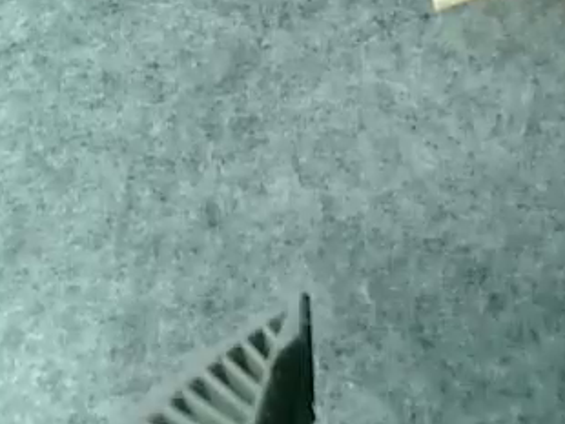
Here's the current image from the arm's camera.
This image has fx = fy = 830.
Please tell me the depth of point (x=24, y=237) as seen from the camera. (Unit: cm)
16.6 centimeters
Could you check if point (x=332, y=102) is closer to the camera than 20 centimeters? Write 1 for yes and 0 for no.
1
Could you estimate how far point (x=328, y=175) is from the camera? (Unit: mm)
154 millimeters
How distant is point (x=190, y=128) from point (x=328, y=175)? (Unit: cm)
2.9 centimeters
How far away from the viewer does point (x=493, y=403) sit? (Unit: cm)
13.9 centimeters
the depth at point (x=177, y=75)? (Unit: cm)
16.5 centimeters
